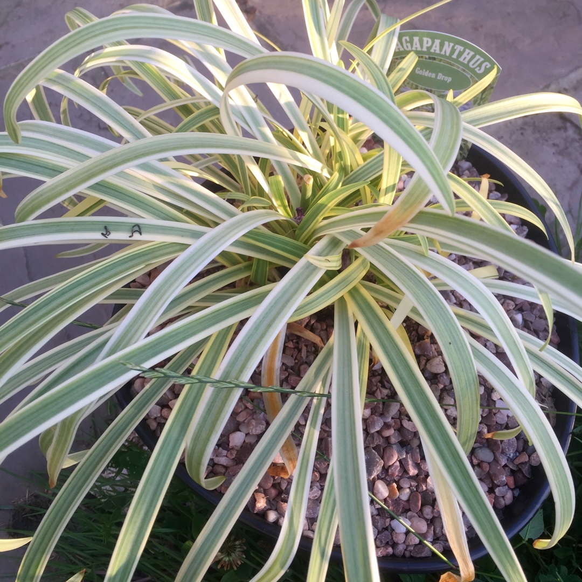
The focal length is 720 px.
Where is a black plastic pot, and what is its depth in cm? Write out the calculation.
Position in the image: (525, 494)
Opposite edges: (302, 547), (553, 250)
Size in pixels = √((553 − 302)² + (547 − 250)²) = 389 px
True size ≈ 29.1 cm
Distance from the camera = focal length × true size / size in pixels = 720 × 29.1 / 389 = 53.9 cm
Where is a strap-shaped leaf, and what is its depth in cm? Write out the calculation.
Position in the image: (142, 156)
Opposite edges: (19, 205), (312, 158)
Size in pixels = √((312 − 19)² + (205 − 158)²) = 297 px
True size ≈ 17.6 cm
Distance from the camera = focal length × true size / size in pixels = 720 × 17.6 / 297 = 42.7 cm
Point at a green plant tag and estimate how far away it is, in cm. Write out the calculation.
Position in the image: (445, 64)
Opposite edges: (396, 45), (494, 82)
Size in pixels = √((494 − 396)² + (82 − 45)²) = 105 px
True size ≈ 8.2 cm
Distance from the camera = focal length × true size / size in pixels = 720 × 8.2 / 105 = 56.2 cm
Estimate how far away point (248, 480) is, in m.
0.47
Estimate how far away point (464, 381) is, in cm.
43.2
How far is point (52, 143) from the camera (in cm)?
47.4
